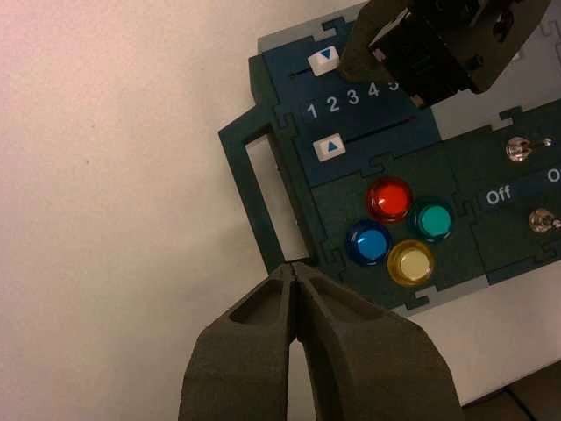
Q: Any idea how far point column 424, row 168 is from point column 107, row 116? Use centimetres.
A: 27.4 cm
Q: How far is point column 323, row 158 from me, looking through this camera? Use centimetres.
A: 25.5 cm
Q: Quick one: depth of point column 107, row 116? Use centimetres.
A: 34.1 cm
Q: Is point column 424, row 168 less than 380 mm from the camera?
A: yes
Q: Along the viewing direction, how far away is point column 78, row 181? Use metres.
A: 0.341 m
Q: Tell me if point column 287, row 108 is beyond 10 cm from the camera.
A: yes
